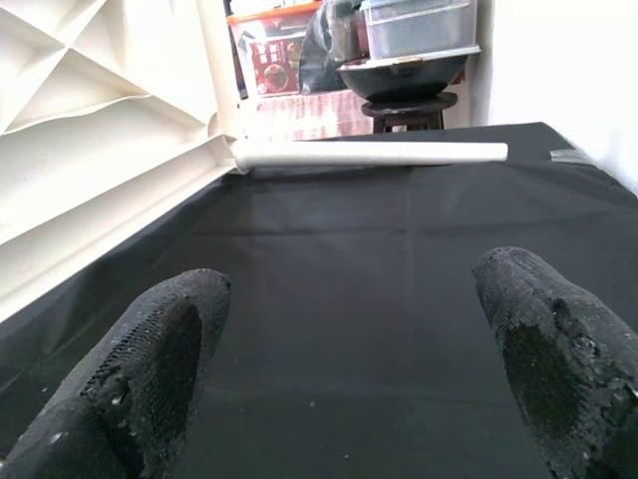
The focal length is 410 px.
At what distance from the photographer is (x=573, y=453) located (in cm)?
6.5

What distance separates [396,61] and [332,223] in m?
0.75

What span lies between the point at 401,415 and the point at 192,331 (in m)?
0.17

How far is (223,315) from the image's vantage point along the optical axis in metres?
0.10

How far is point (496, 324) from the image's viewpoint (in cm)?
8.9

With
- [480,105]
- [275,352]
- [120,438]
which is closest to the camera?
[120,438]

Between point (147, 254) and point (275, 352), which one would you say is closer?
point (275, 352)

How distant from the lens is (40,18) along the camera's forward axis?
0.32 meters

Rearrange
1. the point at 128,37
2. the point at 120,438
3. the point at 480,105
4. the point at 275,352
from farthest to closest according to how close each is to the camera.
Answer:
the point at 480,105 → the point at 128,37 → the point at 275,352 → the point at 120,438

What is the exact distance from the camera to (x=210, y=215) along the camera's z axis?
49.8 cm

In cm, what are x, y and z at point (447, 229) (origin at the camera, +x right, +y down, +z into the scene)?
(12.5, -0.6, 39.2)

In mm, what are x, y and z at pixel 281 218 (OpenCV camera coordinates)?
(-42, -20, 469)

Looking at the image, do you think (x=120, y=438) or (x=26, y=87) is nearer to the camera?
(x=120, y=438)

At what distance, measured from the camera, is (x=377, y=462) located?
0.631ft

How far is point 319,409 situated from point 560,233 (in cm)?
27.5

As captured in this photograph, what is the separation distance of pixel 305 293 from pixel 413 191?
0.22 metres

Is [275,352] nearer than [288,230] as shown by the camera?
Yes

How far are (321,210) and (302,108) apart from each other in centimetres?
110.0

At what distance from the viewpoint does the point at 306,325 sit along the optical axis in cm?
29.2

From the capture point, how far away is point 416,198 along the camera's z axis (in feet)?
1.53

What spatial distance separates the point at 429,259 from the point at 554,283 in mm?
278

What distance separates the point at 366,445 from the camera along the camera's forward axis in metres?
0.20

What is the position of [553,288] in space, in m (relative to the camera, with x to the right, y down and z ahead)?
(0.043, 0.010, 0.074)
